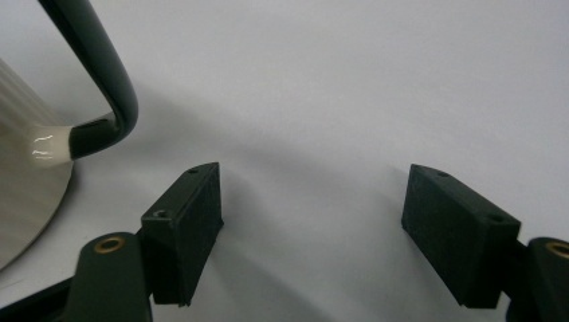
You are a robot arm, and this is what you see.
Which is the closer of the two, the spot at pixel (481, 130) or the spot at pixel (290, 266)? -> The spot at pixel (290, 266) is nearer the lens.
What depth would a depth sensor at the camera report for the spot at pixel (175, 267)? -> About 6.2 centimetres.
Tell me the distance from the camera to the spot at pixel (528, 216). -> 10.4 centimetres or so.
dist the spot at pixel (341, 299) to the spot at pixel (175, 267)? -> I'd say 5.4 centimetres.
Taking 7 centimetres as the threshold, is the spot at pixel (329, 188) beyond it from the camera? (Y/N) -> Y.
